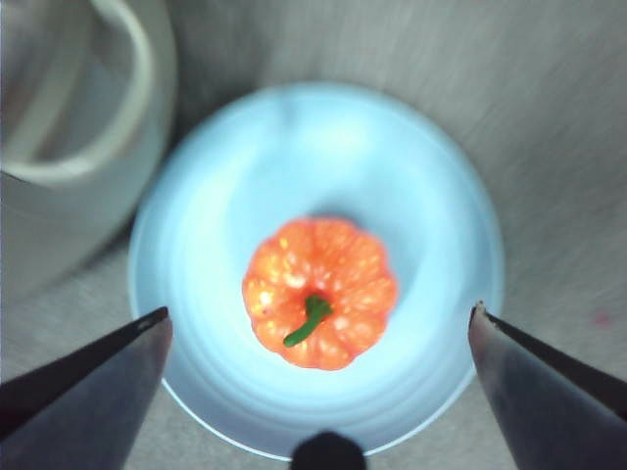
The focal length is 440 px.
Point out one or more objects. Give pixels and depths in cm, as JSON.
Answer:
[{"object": "orange pumpkin", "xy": [320, 292], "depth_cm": 20.7}, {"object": "sage-green steamer", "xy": [60, 117], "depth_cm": 15.8}, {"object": "blue plate", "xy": [224, 175], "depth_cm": 26.5}]

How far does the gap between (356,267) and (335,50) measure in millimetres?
149

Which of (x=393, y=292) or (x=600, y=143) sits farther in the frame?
(x=600, y=143)

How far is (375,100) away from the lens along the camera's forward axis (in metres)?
0.25

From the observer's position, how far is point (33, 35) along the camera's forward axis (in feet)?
0.46

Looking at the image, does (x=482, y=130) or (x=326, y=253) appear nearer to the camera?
(x=326, y=253)

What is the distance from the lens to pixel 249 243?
0.870ft

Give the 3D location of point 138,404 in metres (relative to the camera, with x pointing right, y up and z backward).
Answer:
(-0.045, -0.042, -0.110)

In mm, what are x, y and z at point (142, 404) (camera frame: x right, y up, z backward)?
(-45, -43, -112)

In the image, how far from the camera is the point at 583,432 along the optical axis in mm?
85

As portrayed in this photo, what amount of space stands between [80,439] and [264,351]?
0.570 ft

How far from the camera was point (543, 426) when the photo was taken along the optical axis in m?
0.10

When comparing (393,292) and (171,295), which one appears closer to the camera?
(393,292)

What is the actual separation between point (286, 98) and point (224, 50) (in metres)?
0.06

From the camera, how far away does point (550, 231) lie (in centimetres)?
26.3

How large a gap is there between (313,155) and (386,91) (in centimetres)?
6.1

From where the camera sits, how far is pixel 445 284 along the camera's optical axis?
25.8 centimetres

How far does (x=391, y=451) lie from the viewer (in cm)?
25.3
